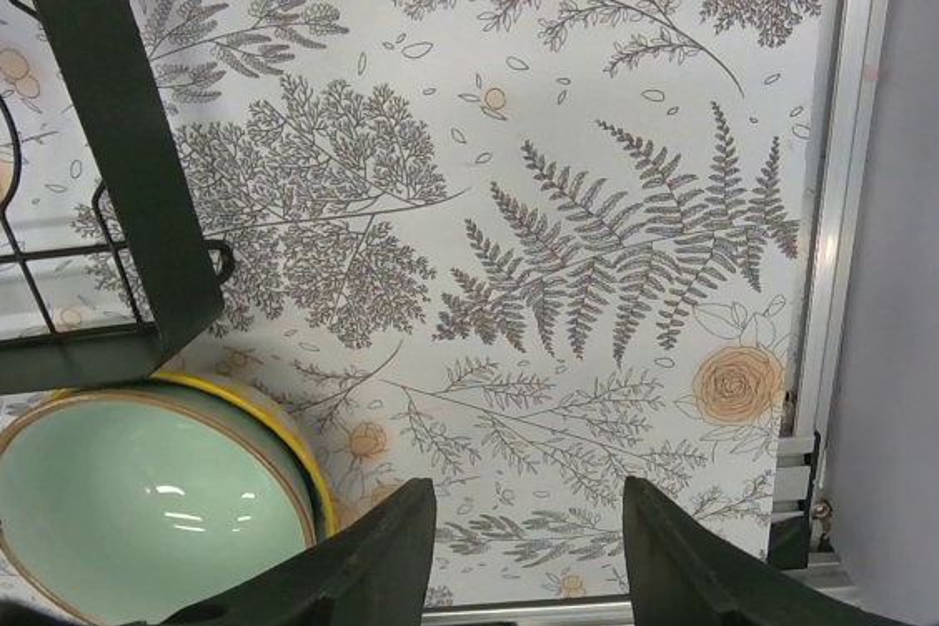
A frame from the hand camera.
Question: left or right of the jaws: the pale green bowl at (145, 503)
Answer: Left

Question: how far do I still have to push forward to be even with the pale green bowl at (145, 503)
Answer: About 64 mm

